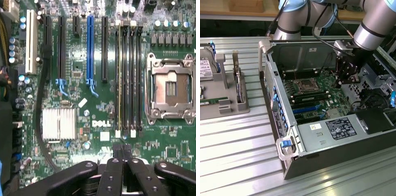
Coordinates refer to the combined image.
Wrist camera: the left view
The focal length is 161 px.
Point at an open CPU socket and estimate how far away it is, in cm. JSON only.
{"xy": [171, 87], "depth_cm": 23.0}
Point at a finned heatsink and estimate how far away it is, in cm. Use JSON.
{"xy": [59, 123], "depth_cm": 22.1}
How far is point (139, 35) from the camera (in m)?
0.230
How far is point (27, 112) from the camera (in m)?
0.227
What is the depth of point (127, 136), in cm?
22.9
